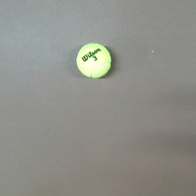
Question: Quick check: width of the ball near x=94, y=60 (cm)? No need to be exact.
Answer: It's about 7 cm across.

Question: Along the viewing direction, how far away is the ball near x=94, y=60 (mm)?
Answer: Maybe 507 mm.

